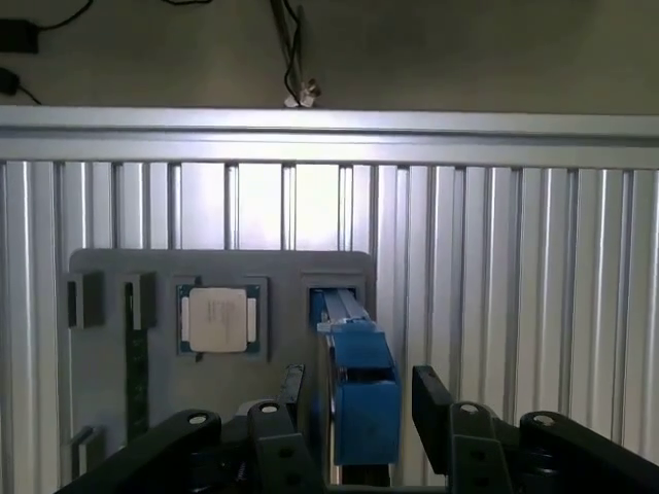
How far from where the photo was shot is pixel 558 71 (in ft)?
3.610

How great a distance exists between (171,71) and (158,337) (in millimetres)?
1004

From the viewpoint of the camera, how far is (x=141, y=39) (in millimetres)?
1064

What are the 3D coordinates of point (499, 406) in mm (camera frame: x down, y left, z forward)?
(111, -123, 288)

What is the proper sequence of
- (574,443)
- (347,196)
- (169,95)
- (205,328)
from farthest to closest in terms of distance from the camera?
(169,95), (347,196), (205,328), (574,443)

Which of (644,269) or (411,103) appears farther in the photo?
(411,103)

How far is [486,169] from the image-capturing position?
0.283 m

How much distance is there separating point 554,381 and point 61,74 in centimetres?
128.7

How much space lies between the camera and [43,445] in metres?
0.282

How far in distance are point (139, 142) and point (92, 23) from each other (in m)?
1.067

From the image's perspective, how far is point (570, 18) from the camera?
1.100 metres

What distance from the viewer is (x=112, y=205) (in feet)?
0.909

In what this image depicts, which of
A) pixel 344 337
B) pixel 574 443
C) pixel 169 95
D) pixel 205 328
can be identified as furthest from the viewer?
pixel 169 95

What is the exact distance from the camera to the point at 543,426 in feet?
0.312

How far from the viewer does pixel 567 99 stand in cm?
110.2

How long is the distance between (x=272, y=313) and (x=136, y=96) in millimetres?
1027

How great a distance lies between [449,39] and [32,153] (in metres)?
1.096

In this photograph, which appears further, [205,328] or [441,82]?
[441,82]

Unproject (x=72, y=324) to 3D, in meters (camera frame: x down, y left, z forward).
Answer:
(0.046, 0.161, 0.252)

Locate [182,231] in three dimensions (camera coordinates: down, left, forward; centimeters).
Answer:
(-1.4, 10.1, 27.9)

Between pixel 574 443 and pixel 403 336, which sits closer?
pixel 574 443

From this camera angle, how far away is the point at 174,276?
0.271m

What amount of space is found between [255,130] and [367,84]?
2.942ft
